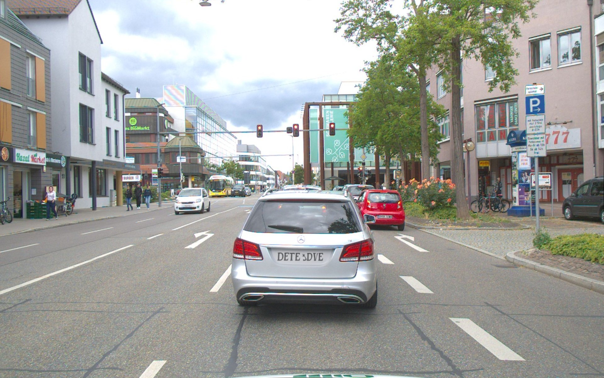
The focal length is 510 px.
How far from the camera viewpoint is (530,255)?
10889 millimetres

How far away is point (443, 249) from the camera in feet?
42.7

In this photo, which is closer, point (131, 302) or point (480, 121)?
point (131, 302)

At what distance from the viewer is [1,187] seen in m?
24.0

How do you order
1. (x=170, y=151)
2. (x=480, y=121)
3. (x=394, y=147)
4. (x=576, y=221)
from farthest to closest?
(x=170, y=151)
(x=480, y=121)
(x=394, y=147)
(x=576, y=221)

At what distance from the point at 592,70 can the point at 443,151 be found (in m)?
13.9

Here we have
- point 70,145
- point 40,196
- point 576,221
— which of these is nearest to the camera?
point 576,221

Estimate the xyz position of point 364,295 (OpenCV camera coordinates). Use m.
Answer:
(0.63, 1.15, 5.58)

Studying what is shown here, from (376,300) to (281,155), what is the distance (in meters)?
67.7

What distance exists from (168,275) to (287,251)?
3.89 metres

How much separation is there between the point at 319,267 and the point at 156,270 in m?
4.59

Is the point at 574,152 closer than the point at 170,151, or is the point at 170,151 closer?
the point at 574,152

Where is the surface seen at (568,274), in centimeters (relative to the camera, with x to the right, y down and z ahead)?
(460, 147, 891)

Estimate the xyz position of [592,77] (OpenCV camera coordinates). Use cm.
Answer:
(1780, -642, 3167)

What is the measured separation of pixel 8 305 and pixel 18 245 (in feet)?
28.8

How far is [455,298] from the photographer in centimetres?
714

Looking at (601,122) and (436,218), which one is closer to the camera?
(436,218)

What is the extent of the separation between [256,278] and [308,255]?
0.63m

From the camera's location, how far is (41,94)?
27338 millimetres

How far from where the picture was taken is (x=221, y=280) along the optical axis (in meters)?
8.34

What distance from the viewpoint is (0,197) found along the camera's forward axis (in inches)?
945

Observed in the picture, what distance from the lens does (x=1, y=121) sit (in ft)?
77.2

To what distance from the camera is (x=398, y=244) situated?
1407cm
